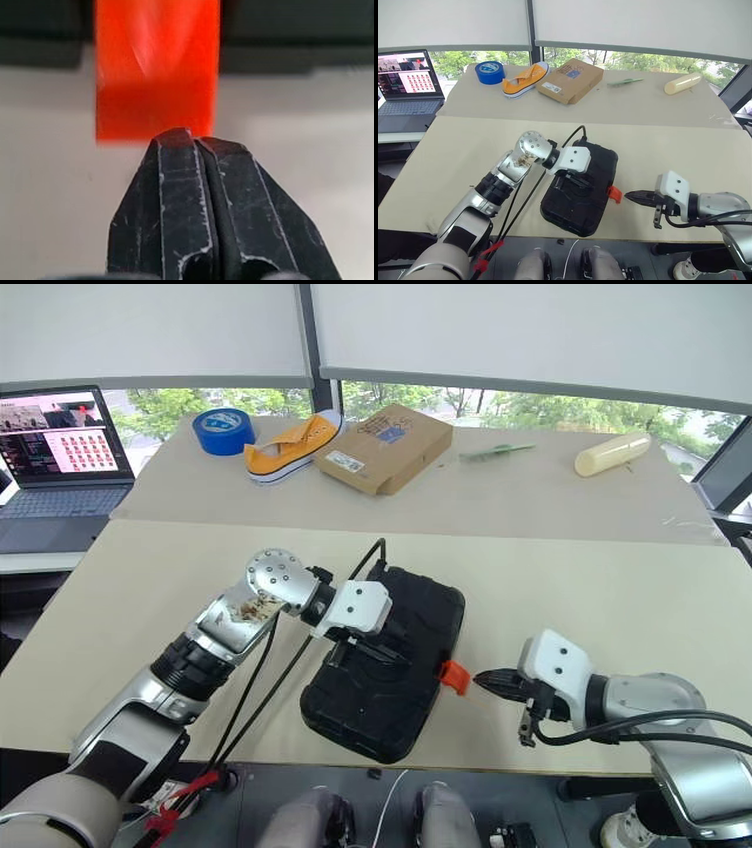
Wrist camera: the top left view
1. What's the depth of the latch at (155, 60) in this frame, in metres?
0.111 m
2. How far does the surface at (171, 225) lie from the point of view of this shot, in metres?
0.069 m
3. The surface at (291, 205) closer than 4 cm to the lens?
nope
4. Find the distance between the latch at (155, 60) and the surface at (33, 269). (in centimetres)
6.5 cm
